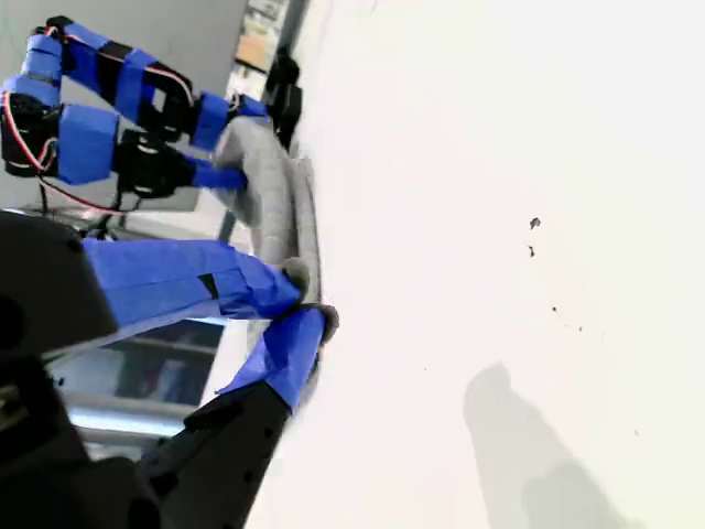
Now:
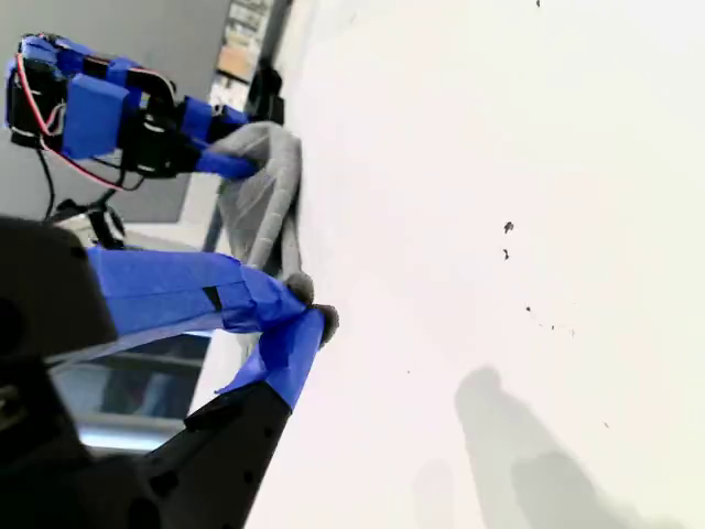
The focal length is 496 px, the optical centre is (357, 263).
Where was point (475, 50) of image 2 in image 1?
[501, 37]
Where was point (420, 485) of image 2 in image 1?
[426, 490]
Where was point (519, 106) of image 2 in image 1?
[547, 95]
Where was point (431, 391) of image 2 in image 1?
[442, 392]
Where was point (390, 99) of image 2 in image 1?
[409, 89]
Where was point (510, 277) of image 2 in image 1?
[534, 275]
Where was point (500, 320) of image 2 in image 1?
[519, 320]
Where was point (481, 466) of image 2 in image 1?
[494, 474]
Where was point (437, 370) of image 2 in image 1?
[449, 371]
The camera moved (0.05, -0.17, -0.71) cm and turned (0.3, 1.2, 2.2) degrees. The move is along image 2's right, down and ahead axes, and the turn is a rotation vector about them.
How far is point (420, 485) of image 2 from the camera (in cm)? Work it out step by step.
In image 1: (426, 490)
Lens distortion: small
Corrected for the turn = (426, 490) rotated by (-0.3, -1.2, -2.2) degrees = (424, 490)
Disparity in y = 490 − 485 = 5 px, too small to triangulate
Depth by eye ≈ 15.5 cm
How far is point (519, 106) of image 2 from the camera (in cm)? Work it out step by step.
In image 1: (547, 95)
Lens distortion: small
Corrected for the turn = (547, 95) rotated by (-0.3, -1.2, -2.2) degrees = (528, 92)
Disparity in y = 92 − 106 = -14 px
Pixels from centre = 92 − 263 = -171 px
Depth = (focal length × move down − pixels from centre × move ahead) ÷ disparity = (496 × (-0.17) − (-171) × (-0.71)) ÷ (-14) = (-84.32 − 121.41) ÷ (-14) = -205.73 ÷ (-14) = 14.7 cm
